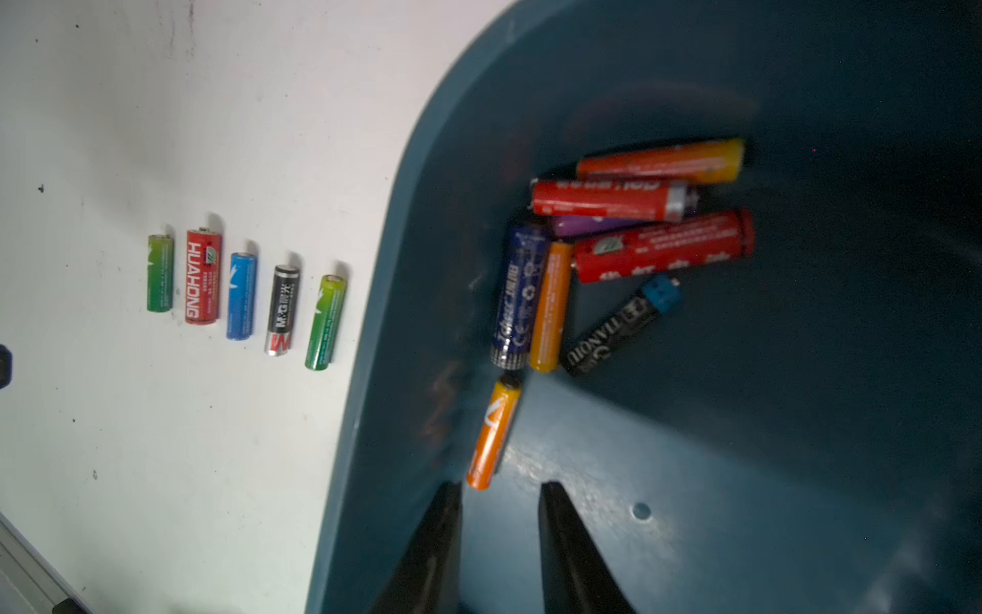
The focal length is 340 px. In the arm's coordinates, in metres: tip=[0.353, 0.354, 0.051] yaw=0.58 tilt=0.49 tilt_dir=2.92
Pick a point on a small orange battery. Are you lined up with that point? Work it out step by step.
Small orange battery: pixel (493, 434)
Spot straight below the gripper: (529, 435)
Error right in the picture ~ -0.012 m
Error up in the picture ~ 0.001 m
Picture right, in the arm's axes = (cos(yaw), sin(yaw)) = (cos(0.58), sin(0.58)) = (0.836, 0.548)
Picture up, in the arm's axes = (-sin(yaw), cos(yaw)) = (-0.548, 0.836)
Move = error right * picture right + error up * picture up = -0.012 * (0.836, 0.548) + 0.001 * (-0.548, 0.836) = (-0.011, -0.006) m
Target = tip + move = (0.353, 0.354) + (-0.011, -0.006) = (0.342, 0.348) m
Distance to move = sqrt((-0.011)**2 + (-0.006)**2) = 0.013 m
Lined up (within 0.02 m)? 0.013 < 0.02, so yes
